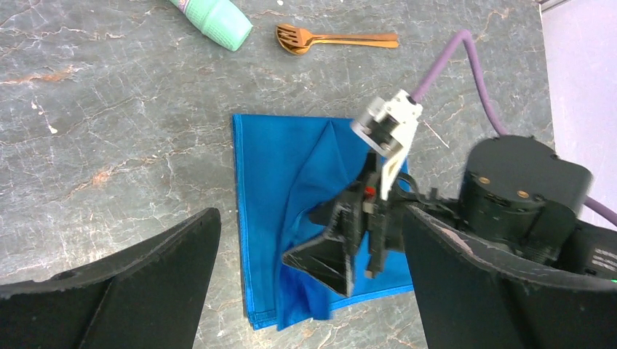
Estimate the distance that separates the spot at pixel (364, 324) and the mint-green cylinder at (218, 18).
40.9 centimeters
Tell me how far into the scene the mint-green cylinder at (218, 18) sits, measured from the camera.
31.7 centimeters
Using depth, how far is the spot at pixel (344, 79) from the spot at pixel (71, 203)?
34.3 centimeters
